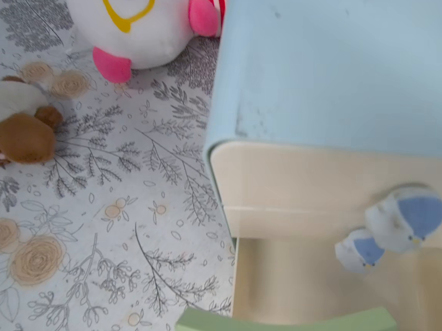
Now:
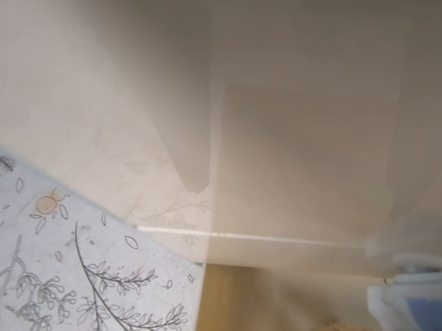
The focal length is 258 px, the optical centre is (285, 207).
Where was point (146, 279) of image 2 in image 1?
[188, 260]
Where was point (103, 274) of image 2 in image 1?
[158, 258]
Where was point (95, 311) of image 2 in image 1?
[155, 283]
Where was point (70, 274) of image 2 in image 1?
[134, 259]
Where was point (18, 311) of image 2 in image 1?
[101, 284]
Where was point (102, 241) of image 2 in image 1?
[155, 235]
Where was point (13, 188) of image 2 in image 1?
[87, 200]
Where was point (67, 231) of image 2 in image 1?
[129, 229]
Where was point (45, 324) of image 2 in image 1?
[120, 292]
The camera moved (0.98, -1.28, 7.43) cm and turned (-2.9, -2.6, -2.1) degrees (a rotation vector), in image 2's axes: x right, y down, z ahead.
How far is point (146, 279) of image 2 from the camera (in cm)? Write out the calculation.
Same point in image 1: (188, 260)
Lens distortion: small, but non-square pixels can throw off triangulation
Estimated depth ≈ 16.1 cm
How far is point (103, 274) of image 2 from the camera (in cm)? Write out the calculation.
Same point in image 1: (158, 258)
Lens distortion: small
With the camera's turn undone = (158, 258) rotated by (2.9, 2.6, 2.1) degrees = (172, 239)
Parallax in x = 172 − 103 = 69 px
Pixels from centre = 172 − 285 = -113 px
Depth = (focal length × move right − pixels from centre × move ahead) / parallax = (258 × 0.98 − (-113) × 7.43) / 69 = (252.84 − (-839.59)) / 69 = 1092.43 / 69 = 15.8 cm
